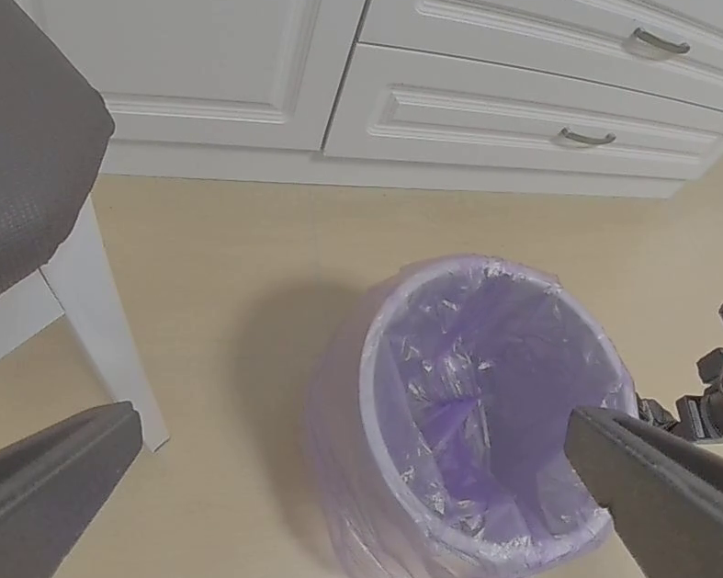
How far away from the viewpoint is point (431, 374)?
445 millimetres

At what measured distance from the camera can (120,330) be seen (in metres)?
0.22

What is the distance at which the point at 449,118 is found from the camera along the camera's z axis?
59.0cm

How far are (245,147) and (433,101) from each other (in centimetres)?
24.8

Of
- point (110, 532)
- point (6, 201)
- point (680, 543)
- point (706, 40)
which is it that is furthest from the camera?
point (706, 40)

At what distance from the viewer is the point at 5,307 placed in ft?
0.48

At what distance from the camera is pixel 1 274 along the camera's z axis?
0.10 m

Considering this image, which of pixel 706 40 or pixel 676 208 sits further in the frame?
pixel 676 208

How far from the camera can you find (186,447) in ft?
1.59

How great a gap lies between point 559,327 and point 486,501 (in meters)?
0.18

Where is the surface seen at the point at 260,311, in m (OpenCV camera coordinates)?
(-0.122, 0.029, 0.578)

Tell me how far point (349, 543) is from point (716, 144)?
0.90 metres

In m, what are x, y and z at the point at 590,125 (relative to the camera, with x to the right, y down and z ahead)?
(0.348, -0.234, 0.645)

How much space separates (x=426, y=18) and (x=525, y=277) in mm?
285

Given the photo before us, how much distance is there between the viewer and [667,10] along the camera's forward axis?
1.510ft

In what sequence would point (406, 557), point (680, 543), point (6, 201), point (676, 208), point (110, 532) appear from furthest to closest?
point (676, 208)
point (110, 532)
point (406, 557)
point (6, 201)
point (680, 543)

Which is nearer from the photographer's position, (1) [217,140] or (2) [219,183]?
(1) [217,140]

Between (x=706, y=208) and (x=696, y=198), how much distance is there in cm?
3.2

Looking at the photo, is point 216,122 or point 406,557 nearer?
point 406,557

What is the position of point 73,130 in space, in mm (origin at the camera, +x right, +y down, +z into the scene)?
(-81, -41, 115)

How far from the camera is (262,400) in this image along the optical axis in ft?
1.74

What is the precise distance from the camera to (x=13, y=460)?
0.07 m

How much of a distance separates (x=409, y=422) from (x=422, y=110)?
409 millimetres
